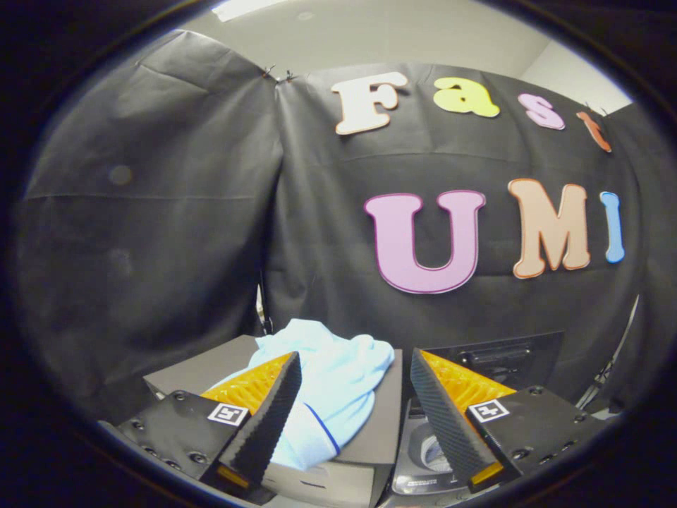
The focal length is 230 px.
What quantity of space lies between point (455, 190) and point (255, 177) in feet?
1.742

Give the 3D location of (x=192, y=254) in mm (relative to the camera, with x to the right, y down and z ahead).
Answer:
(-318, -3, 431)

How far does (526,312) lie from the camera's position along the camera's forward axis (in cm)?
45.5

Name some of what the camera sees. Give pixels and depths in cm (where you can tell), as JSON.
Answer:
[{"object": "pale blue garment", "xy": [327, 384], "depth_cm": 24.7}, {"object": "small top-loading washing machine", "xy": [429, 458]}, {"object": "grey box", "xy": [373, 430], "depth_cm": 16.5}, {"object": "thin stand leg", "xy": [599, 384]}]

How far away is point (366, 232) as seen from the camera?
1.958 feet

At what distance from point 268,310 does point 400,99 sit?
86.1 centimetres

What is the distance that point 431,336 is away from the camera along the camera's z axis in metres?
0.547

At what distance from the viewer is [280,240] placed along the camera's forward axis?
2.108 feet

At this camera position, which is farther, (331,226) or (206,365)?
(331,226)

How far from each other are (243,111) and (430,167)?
59.5cm

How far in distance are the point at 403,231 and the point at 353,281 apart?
20.0 centimetres

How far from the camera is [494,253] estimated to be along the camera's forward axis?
1.581ft

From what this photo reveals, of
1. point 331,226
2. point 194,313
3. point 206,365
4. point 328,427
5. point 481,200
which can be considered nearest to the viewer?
point 328,427

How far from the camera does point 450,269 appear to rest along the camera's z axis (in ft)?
1.714

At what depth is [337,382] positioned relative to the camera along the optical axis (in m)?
0.250

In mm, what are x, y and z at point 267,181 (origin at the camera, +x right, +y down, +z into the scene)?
(-206, -237, 612)

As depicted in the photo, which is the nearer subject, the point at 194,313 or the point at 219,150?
the point at 194,313

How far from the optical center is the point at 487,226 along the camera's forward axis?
485 mm
